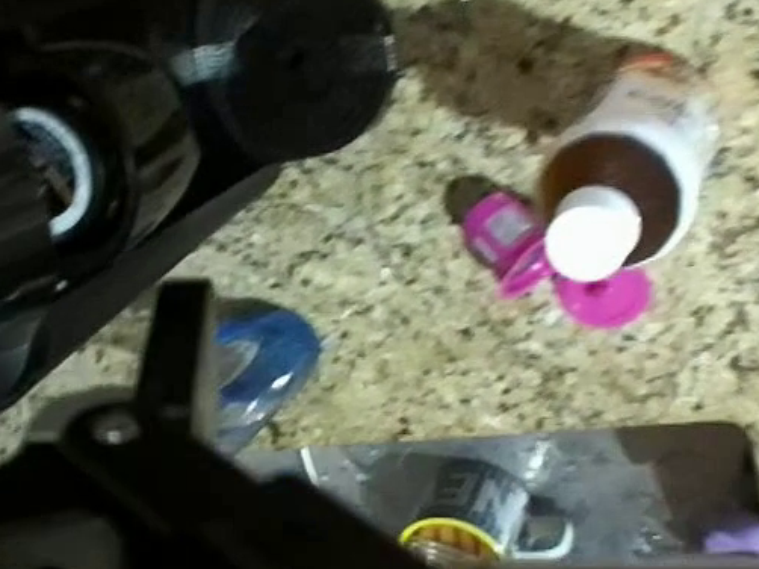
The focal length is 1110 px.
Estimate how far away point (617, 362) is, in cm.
67.5
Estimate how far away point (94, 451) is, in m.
0.111
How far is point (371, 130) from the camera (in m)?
0.678
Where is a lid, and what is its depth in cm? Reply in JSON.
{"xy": [591, 232], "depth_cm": 42.8}
